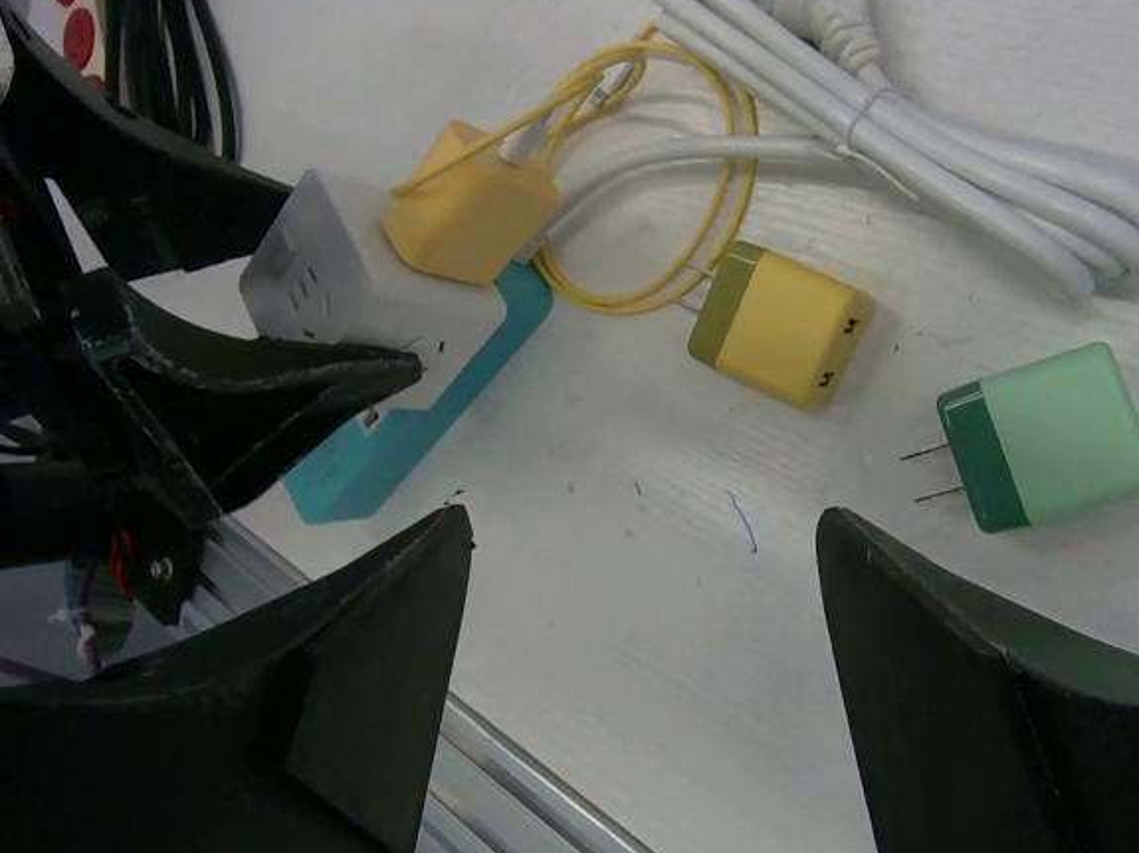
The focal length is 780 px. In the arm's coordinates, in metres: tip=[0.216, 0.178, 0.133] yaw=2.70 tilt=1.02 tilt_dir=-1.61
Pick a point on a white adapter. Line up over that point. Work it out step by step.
White adapter: at (327, 280)
Spot straight below the gripper: (848, 494)
Offset right in the image ≈ -0.138 m
Offset up in the image ≈ 0.069 m
Image right, in the arm's axes = (cos(yaw), sin(yaw)) = (cos(2.70), sin(2.70)) = (-0.904, 0.427)
Image up, in the arm's axes = (-sin(yaw), cos(yaw)) = (-0.427, -0.904)
Move = offset right × image right + offset up × image up = -0.138 × (-0.904, 0.427) + 0.069 × (-0.427, -0.904) = (0.095, -0.121) m
Goal = tip + move = (0.216, 0.178) + (0.095, -0.121) = (0.311, 0.057) m
Length of the move = √(0.095² + (-0.121)²) = 0.154 m
Lined up already (within 0.02 m)? 0.154 ≥ 0.02, so no
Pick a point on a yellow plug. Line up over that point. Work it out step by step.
Yellow plug: at (781, 327)
Spot straight below the gripper: (848, 494)
Offset right in the image ≈ -0.011 m
Offset up in the image ≈ 0.052 m
Image right, in the arm's axes = (cos(yaw), sin(yaw)) = (cos(2.70), sin(2.70)) = (-0.904, 0.427)
Image up, in the arm's axes = (-sin(yaw), cos(yaw)) = (-0.427, -0.904)
Move = offset right × image right + offset up × image up = -0.011 × (-0.904, 0.427) + 0.052 × (-0.427, -0.904) = (-0.012, -0.052) m
Goal = tip + move = (0.216, 0.178) + (-0.012, -0.052) = (0.204, 0.126) m
Length of the move = √((-0.012)² + (-0.052)²) = 0.053 m
Lined up already (within 0.02 m)? 0.053 ≥ 0.02, so no
